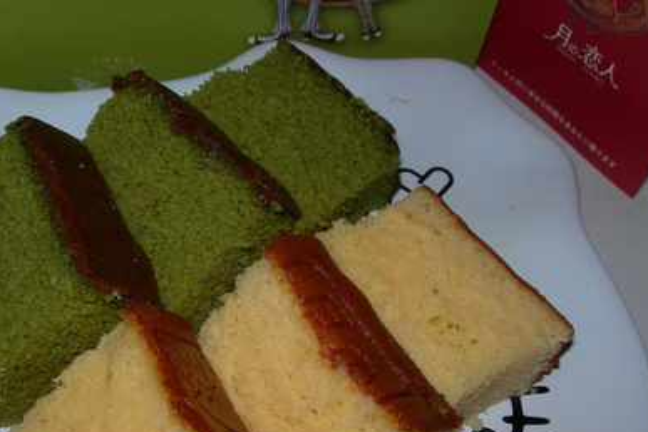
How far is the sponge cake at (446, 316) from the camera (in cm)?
25.9
